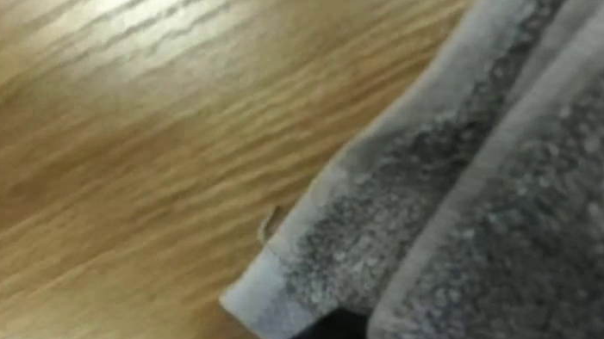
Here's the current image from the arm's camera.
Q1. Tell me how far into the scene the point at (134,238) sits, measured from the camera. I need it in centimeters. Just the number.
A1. 14.7

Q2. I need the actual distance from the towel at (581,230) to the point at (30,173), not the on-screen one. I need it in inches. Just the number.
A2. 4.6

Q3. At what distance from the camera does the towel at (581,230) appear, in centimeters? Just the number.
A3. 10.9

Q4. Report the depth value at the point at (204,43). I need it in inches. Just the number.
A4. 5.4

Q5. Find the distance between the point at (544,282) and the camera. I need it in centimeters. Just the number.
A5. 11.4

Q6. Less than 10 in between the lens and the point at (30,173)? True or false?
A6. true

